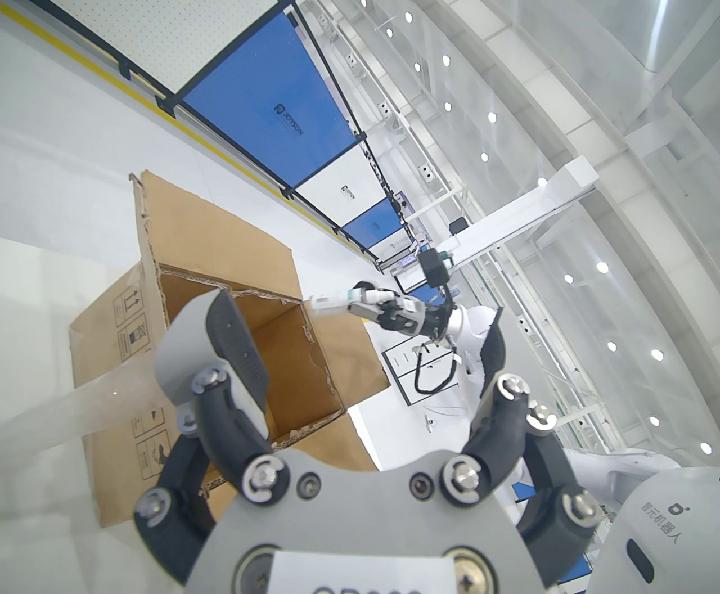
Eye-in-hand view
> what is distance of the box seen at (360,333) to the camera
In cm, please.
60.2cm.
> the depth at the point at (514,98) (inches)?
Approximately 199.8in.
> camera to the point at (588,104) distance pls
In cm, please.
430.4cm, roughly.
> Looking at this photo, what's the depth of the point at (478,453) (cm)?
It's 6.5cm away.
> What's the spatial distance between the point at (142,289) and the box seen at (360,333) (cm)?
The distance is about 41.4cm.
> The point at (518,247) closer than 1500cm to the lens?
Yes
